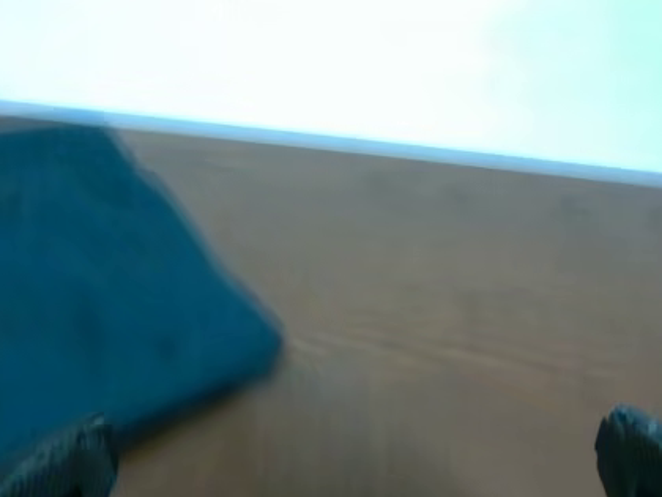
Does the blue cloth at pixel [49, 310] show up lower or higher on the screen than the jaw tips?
higher
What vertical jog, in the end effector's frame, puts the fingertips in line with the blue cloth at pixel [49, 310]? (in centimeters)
down by 5.6 cm
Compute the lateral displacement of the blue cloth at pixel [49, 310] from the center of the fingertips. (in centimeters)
left by 14.5 cm
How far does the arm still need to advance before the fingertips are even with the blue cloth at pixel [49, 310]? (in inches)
roughly 5.2 in
